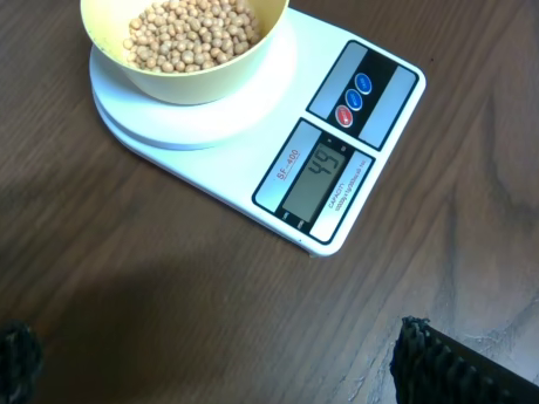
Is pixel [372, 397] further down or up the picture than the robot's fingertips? down
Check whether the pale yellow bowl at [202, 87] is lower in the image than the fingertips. nope
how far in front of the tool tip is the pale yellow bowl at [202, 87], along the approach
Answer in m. approximately 0.153m
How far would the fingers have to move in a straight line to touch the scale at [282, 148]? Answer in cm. approximately 17.4cm
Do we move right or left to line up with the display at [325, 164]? right
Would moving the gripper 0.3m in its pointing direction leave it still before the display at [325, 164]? nope
